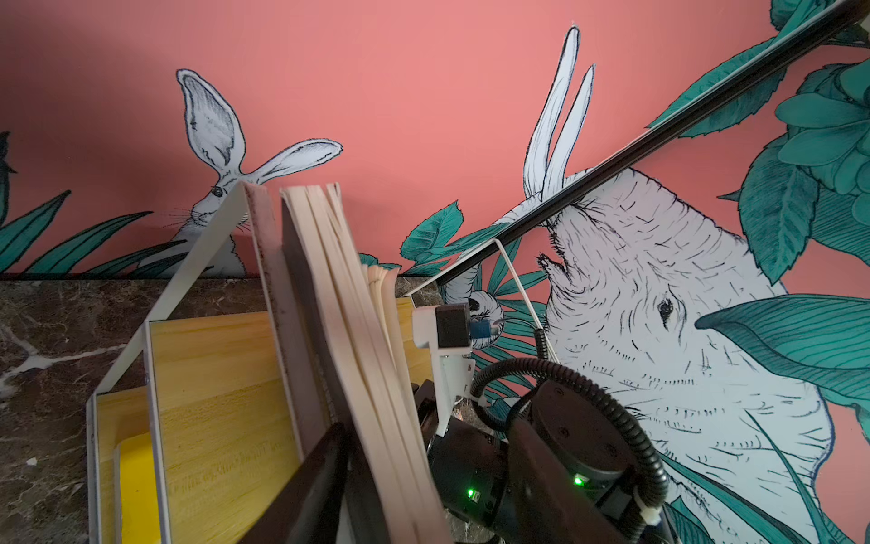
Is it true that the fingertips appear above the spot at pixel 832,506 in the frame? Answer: Yes.
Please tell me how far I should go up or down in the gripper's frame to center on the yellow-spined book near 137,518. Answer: Move the gripper 21.9 centimeters down.
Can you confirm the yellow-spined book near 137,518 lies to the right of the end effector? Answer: No
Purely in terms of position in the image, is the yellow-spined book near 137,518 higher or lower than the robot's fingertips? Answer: The yellow-spined book near 137,518 is lower in the image.
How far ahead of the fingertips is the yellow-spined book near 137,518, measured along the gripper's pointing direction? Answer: 8.2 centimeters ahead.
